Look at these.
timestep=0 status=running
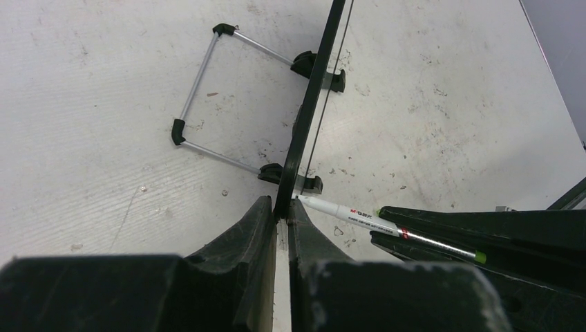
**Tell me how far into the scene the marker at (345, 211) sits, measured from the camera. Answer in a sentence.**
The camera is 8.1in from the marker at (345, 211).

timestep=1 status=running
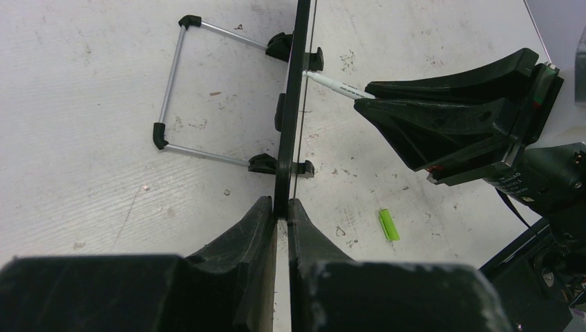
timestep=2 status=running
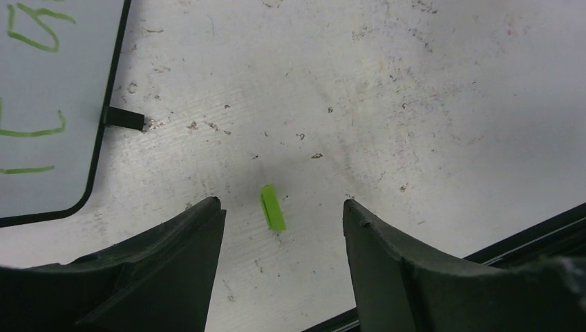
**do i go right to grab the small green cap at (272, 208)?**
No

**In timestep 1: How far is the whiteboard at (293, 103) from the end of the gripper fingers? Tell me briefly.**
2.1in from the fingertips.

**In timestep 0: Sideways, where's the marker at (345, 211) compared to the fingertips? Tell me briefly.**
Just about 1.7in right.

